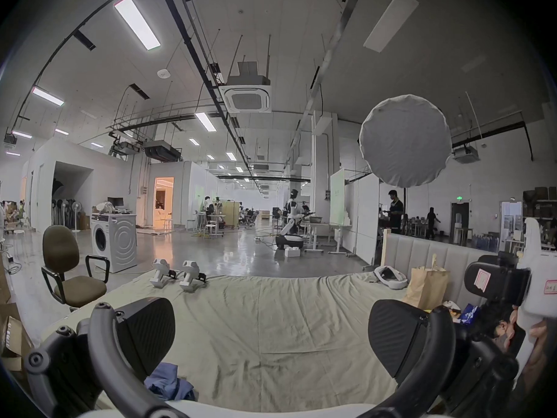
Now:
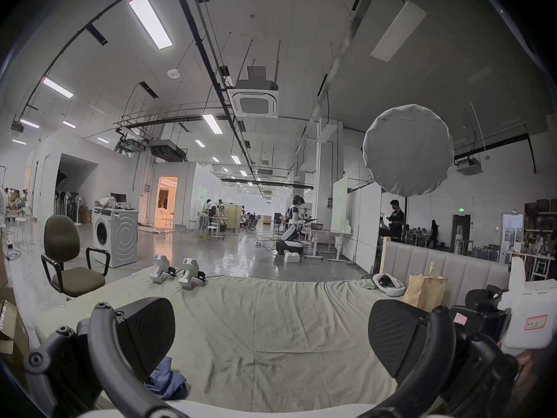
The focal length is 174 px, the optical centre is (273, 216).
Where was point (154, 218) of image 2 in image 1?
[152, 220]
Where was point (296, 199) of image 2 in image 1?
[293, 193]
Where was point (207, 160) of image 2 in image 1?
[203, 159]
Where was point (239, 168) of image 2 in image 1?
[235, 164]
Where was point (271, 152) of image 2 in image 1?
[266, 147]
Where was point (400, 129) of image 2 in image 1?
[396, 119]
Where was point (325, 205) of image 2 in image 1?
[323, 197]
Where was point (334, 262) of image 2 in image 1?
[335, 255]
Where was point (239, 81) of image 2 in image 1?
[230, 77]
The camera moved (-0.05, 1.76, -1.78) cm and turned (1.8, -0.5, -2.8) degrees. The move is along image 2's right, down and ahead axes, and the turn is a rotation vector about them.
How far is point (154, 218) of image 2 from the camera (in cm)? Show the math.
In image 1: (152, 220)
Lens distortion: too large to triangulate
Depth ~ 635.5 cm
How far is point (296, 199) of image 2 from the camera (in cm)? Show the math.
In image 1: (293, 193)
Lens distortion: small
Corrected for the turn = (293, 193) rotated by (-1.8, 0.5, 2.8) degrees = (295, 200)
Shift in x = 295 - 296 = -1 px, too small to triangulate
Depth ~ 466.0 cm
